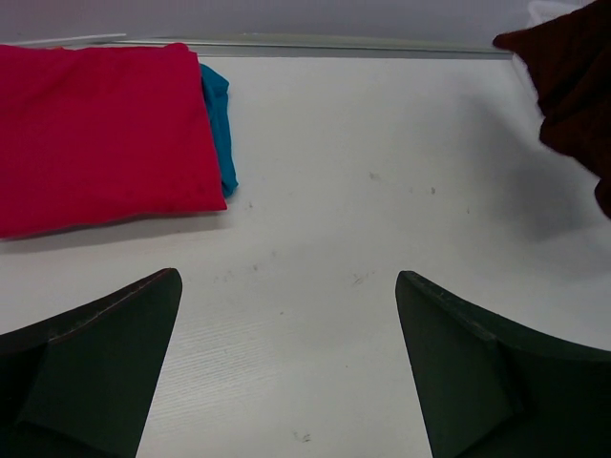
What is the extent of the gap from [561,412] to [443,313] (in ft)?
0.144

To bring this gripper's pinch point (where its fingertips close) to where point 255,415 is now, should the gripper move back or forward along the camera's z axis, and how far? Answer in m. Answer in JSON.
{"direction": "forward", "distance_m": 0.223}

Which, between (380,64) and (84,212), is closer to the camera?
(84,212)

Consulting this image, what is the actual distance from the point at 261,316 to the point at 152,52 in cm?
34.1

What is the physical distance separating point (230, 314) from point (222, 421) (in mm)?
107

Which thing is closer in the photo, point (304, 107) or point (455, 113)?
point (304, 107)

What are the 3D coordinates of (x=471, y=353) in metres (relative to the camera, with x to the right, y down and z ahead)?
(0.039, 0.027, 0.085)

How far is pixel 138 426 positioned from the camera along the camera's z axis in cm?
11.5

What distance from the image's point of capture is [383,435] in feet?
1.276

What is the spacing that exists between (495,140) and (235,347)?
55.9cm

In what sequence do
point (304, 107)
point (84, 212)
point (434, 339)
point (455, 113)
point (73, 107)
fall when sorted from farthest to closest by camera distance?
1. point (455, 113)
2. point (304, 107)
3. point (73, 107)
4. point (84, 212)
5. point (434, 339)

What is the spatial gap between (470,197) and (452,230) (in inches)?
2.99

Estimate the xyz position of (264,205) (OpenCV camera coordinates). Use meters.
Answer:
(-0.047, -0.038, 0.486)

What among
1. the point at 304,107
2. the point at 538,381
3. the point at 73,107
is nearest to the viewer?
the point at 538,381

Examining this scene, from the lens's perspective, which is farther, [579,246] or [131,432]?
[579,246]

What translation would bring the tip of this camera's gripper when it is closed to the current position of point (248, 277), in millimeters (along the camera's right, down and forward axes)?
(-56, 32, 288)

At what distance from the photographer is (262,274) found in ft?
1.450

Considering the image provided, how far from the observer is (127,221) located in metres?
0.435

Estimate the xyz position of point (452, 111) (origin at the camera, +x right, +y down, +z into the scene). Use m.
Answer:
(0.268, -0.221, 0.660)

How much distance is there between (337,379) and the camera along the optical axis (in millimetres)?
405

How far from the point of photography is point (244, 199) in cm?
48.3

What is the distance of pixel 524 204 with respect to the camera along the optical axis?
23.26 inches

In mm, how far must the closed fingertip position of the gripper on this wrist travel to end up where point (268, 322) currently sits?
283

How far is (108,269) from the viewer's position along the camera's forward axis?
0.407 meters

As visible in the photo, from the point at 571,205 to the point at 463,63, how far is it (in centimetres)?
34.5

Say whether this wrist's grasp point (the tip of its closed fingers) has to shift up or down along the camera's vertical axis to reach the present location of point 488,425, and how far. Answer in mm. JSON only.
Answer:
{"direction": "down", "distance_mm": 23}

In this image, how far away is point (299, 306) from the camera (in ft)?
1.423
